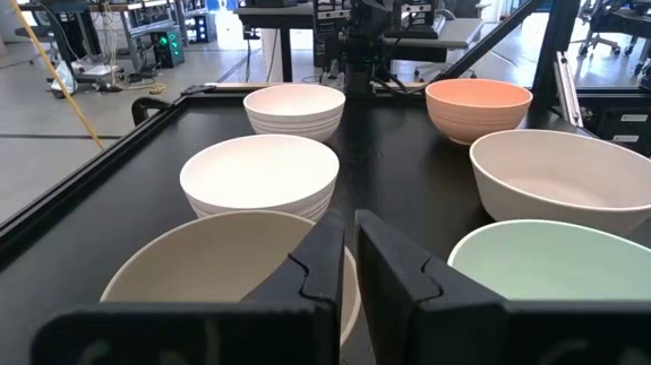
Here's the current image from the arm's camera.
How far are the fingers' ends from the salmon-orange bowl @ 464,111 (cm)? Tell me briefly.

44.4 cm in a straight line.

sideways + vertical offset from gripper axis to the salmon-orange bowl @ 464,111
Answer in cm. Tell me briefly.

Move 19.2 cm to the right and 4.6 cm down.

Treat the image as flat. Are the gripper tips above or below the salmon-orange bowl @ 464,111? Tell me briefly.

In the image, the gripper tips are below the salmon-orange bowl @ 464,111.

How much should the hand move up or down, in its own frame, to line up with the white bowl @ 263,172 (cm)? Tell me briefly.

Move the gripper 9.4 cm down.

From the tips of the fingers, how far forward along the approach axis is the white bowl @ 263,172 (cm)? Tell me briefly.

I'd say 29.0 cm.

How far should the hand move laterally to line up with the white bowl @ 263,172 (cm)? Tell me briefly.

Around 7.0 cm to the left.

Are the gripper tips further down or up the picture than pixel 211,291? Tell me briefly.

In the picture, the gripper tips appear further up.

